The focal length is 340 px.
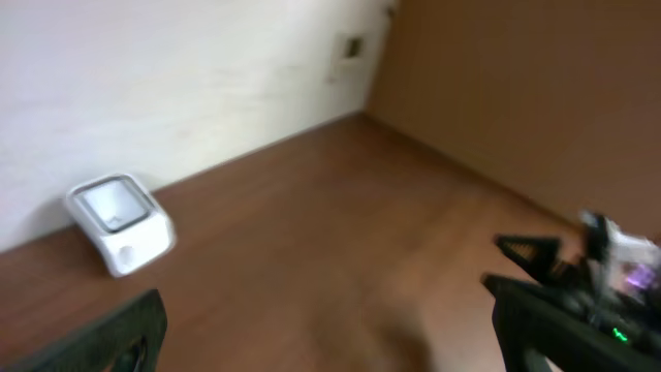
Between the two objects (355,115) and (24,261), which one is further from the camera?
(355,115)

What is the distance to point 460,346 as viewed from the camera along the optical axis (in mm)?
501

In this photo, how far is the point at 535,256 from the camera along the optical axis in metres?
0.435

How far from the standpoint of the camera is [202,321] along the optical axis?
0.448m

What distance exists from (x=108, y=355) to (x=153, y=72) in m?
0.515

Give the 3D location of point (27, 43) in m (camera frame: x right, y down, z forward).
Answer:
(-0.335, -0.157, 0.366)

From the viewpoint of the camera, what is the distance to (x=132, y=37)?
0.445 metres

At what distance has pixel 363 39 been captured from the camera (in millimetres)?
880

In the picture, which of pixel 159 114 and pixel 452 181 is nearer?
pixel 159 114

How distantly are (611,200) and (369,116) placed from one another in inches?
26.90

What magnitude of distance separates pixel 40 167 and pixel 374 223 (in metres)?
0.542

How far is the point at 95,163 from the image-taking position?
19.54 inches

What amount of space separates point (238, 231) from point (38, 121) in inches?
12.25

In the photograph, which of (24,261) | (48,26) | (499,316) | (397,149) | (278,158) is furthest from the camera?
(397,149)

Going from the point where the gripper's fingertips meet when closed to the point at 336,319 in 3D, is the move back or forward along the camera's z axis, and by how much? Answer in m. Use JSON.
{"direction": "forward", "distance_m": 0.397}

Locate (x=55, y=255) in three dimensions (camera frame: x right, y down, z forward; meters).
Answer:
(-0.396, 0.099, 0.475)

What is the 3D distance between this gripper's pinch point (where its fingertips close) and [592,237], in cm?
36.9

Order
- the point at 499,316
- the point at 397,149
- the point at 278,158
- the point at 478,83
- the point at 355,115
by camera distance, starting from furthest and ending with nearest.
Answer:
1. the point at 355,115
2. the point at 397,149
3. the point at 478,83
4. the point at 278,158
5. the point at 499,316

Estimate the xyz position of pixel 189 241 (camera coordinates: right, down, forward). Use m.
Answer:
(-0.233, 0.090, 0.549)

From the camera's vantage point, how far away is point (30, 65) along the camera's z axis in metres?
0.378

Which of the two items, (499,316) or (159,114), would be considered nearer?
(499,316)

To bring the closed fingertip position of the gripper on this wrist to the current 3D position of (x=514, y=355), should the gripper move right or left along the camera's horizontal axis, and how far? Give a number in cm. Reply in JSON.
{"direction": "right", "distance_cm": 4.8}

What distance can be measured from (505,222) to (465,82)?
1.250 feet

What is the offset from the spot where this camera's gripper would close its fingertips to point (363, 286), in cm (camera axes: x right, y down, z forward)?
(5.3, 13.1, 45.6)

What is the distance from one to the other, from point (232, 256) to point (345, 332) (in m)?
0.213

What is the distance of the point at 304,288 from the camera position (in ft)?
1.717

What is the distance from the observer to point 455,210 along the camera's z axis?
786 mm
